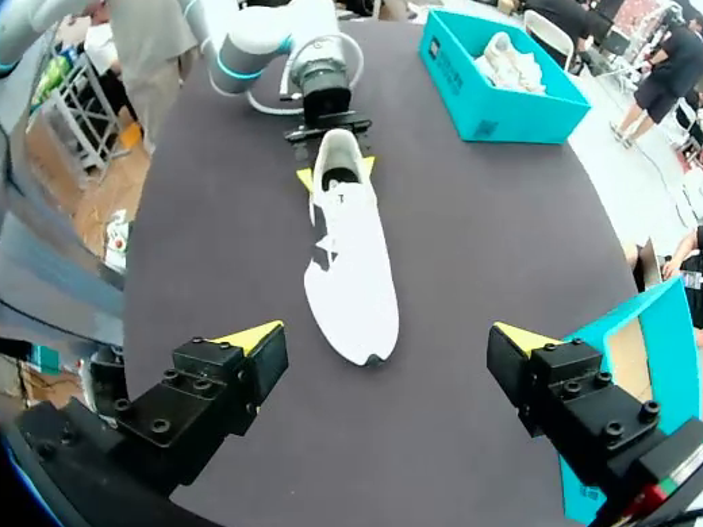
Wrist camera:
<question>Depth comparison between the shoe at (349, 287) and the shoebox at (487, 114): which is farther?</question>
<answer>the shoebox</answer>
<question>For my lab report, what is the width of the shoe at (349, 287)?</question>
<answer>about 3.6 inches</answer>
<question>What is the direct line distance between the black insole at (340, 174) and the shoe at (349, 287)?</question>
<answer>about 6.7 inches</answer>
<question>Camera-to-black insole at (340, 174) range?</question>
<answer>about 15.8 inches</answer>
